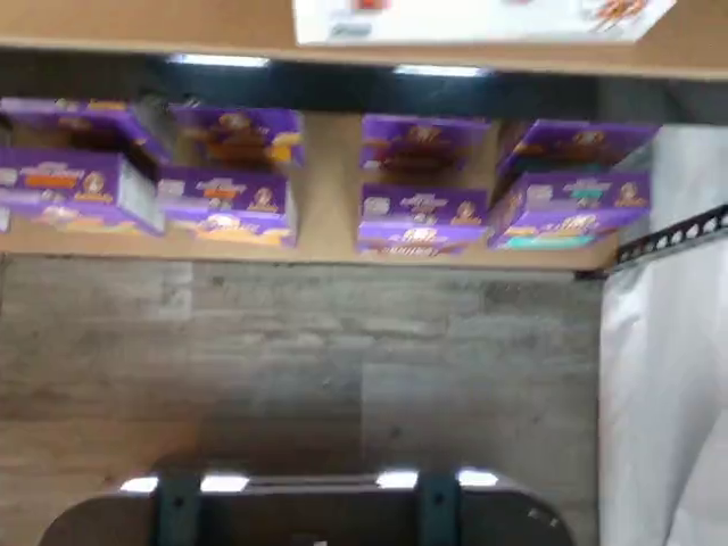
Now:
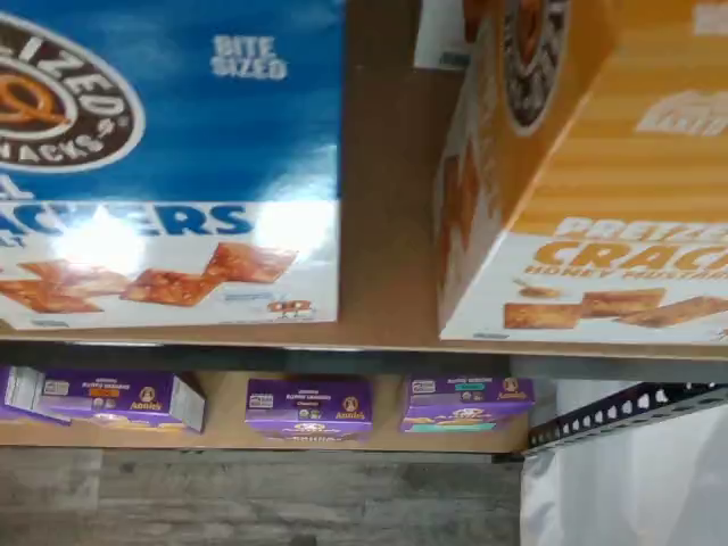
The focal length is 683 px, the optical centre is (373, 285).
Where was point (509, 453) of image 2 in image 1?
[592, 271]
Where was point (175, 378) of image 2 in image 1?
[287, 182]
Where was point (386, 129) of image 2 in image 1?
out of view
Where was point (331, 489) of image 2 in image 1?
[416, 304]
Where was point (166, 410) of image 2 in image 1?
[282, 212]
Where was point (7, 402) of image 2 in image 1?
[118, 203]
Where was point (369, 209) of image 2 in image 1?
out of view
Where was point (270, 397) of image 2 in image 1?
[386, 201]
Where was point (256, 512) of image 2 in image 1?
[344, 324]
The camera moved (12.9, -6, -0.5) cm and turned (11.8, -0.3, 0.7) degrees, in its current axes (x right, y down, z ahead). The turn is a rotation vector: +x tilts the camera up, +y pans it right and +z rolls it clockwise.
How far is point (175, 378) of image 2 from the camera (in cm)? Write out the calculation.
Same point in image 1: (287, 182)
Lens distortion: small
Without the rotation = (287, 182) rotated by (-11.8, 0.3, -0.7) degrees = (291, 325)
Disparity in x = 291 - 175 = 116 px
Pixels from centre = 291 - 373 = -82 px
Depth = (focal length * move right - pixels from centre * move ahead) / disparity = (683 * 12.9 - (-82) * (-0.5)) / 116 = (8810.7 - 41) / 116 = 8769.7 / 116 = 75.6 cm
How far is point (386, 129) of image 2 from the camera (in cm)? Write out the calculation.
Same point in image 1: out of view, so can't triangulate
Depth ~ 34.2 cm
